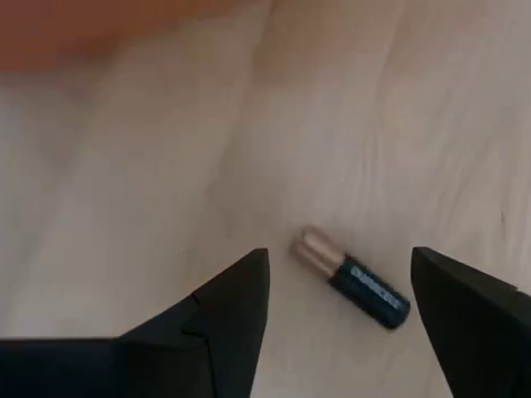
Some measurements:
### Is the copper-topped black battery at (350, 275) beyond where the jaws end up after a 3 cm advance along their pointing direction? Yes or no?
no

